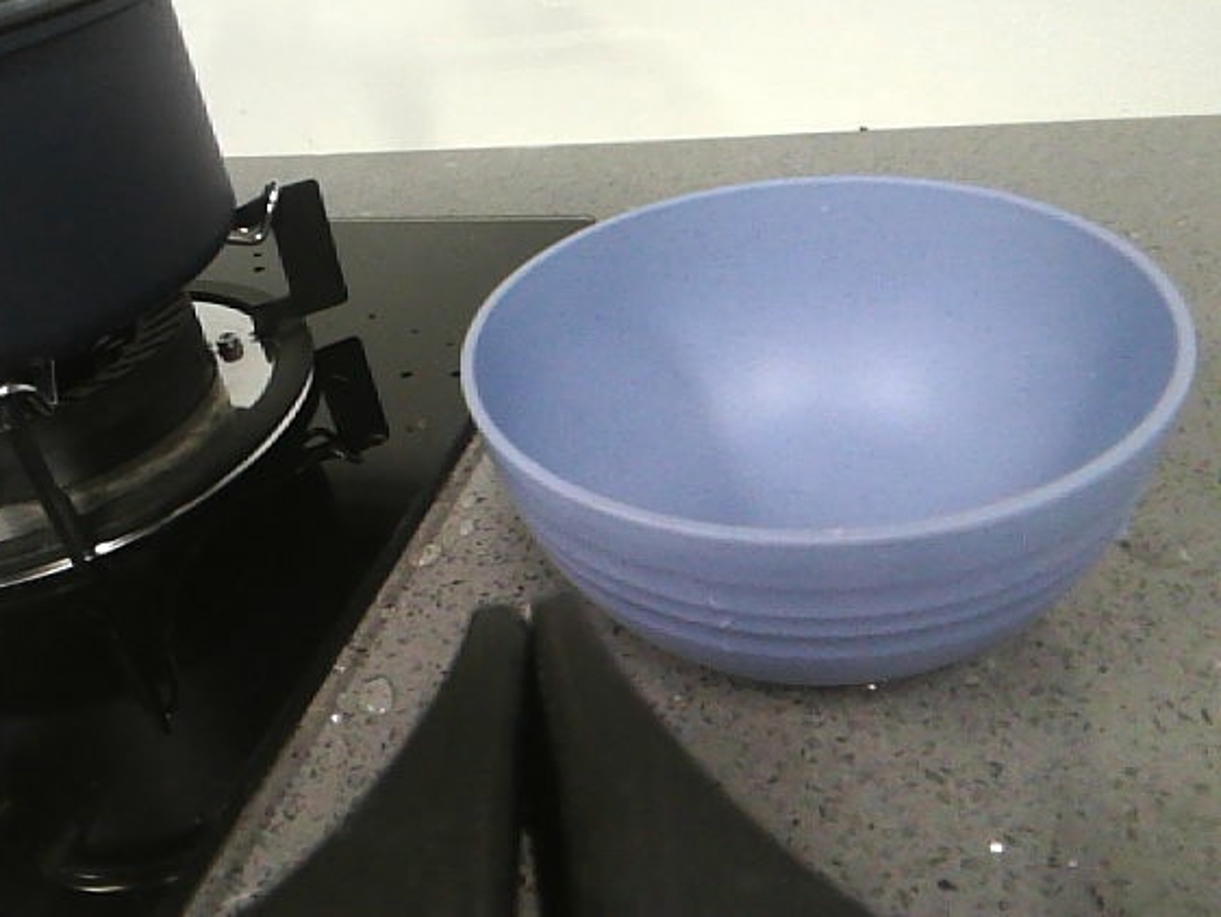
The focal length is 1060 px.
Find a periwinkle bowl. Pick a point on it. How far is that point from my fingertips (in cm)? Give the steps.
Where the fingertips would meet: pixel (540, 679), depth: about 11.7 cm
Periwinkle bowl: pixel (822, 424), depth: about 29.6 cm
Forward = object depth - fingertip depth = 29.6 - 11.7 = 17.9 cm
Right of the fingertips: about 7.9 cm
Down from the fingertips: about -2.2 cm
Total distance = sqrt(forward^2 + right^2 + down^2) = sqrt(17.9^2 + 7.9^2 + (-2.2)^2) = 19.7 cm
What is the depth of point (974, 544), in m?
0.172
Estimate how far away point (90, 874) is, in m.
0.221
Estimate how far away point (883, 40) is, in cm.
50.3
